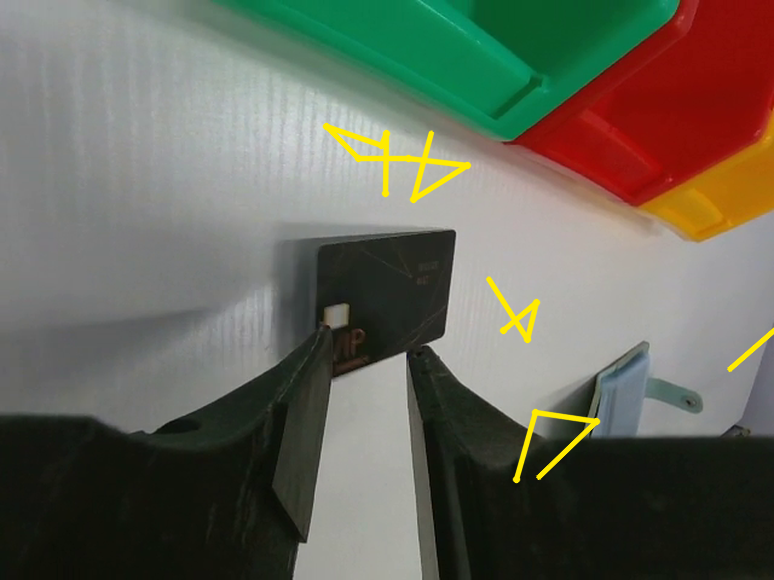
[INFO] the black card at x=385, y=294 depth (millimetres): 195
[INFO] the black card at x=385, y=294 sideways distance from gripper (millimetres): right: 4
